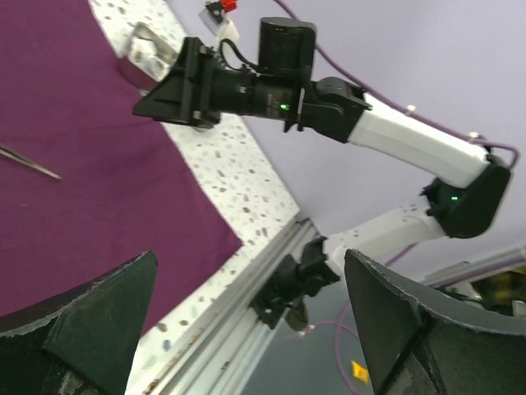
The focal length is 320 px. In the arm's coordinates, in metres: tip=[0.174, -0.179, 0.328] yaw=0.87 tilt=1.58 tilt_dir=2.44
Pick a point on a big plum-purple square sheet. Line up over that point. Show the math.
Big plum-purple square sheet: pixel (128, 197)
Where the gripper would land: (16, 377)
Error right in the picture ~ 0.037 m
Error up in the picture ~ 0.256 m
Picture right, in the arm's axes = (cos(yaw), sin(yaw)) = (cos(0.87), sin(0.87)) = (0.645, 0.764)
Picture up, in the arm's axes = (-sin(yaw), cos(yaw)) = (-0.764, 0.645)
Move = error right * picture right + error up * picture up = 0.037 * (0.645, 0.764) + 0.256 * (-0.764, 0.645) = (-0.172, 0.193) m
Target = tip + move = (0.174, -0.179) + (-0.172, 0.193) = (0.002, 0.014) m
Distance to move = sqrt((-0.172)**2 + 0.193**2) = 0.259 m
Lined up before moving (within 0.02 m)? 0.259 >= 0.02, so no
